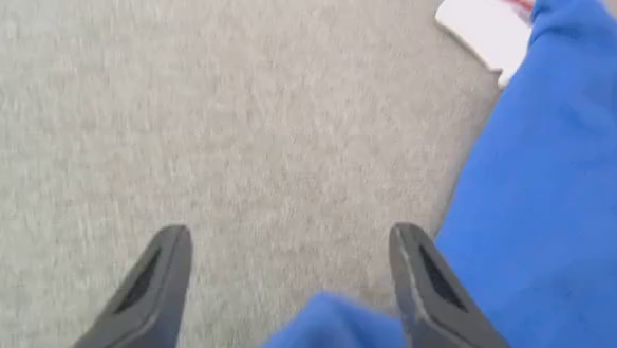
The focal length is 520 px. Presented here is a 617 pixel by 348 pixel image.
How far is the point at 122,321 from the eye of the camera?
7.9cm

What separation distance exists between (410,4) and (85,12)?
187 mm

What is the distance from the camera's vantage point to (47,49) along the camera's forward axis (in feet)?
0.76

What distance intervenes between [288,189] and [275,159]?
0.052ft

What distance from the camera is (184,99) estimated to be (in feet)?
0.77

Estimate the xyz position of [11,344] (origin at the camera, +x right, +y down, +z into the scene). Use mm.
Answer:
(-97, 56, 170)

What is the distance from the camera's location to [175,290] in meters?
0.09

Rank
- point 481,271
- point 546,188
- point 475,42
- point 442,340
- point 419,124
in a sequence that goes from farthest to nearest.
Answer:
1. point 475,42
2. point 419,124
3. point 546,188
4. point 481,271
5. point 442,340

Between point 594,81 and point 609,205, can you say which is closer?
point 609,205

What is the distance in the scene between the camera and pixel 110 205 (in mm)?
199

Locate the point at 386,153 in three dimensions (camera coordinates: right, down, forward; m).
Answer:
(0.037, -0.009, 0.247)

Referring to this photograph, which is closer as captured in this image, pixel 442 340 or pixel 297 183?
pixel 442 340

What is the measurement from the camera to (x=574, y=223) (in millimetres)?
222

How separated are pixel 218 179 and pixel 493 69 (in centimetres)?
17.8

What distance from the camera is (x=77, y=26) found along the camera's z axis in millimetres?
245

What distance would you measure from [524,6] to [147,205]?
246mm

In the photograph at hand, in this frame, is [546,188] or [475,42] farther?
[475,42]

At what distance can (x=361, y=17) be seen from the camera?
0.30m

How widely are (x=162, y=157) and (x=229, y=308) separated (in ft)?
0.22

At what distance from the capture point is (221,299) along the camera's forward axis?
0.637 ft

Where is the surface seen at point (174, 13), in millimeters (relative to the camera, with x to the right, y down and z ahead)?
(-68, -82, 265)

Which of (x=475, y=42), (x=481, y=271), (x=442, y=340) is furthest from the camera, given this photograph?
(x=475, y=42)

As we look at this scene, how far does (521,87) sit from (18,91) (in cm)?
23.4
